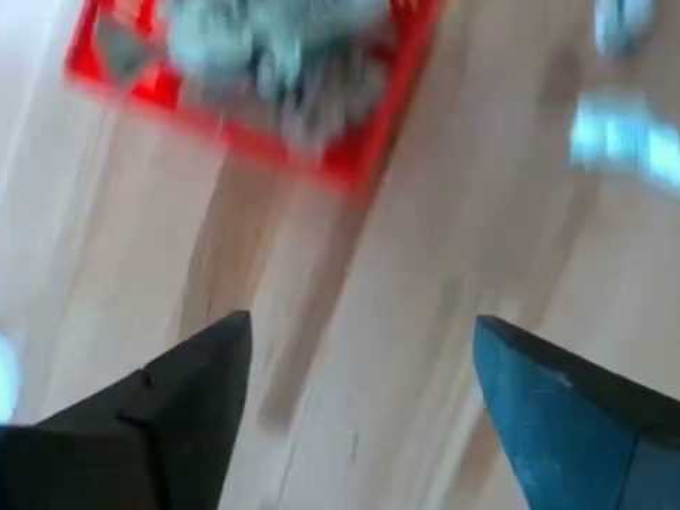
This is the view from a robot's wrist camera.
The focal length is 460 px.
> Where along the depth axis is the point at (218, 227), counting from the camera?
~25.2cm.
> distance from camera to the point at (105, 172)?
~26.2cm.
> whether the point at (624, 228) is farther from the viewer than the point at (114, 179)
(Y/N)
N.
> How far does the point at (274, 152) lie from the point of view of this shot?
~22.9cm.
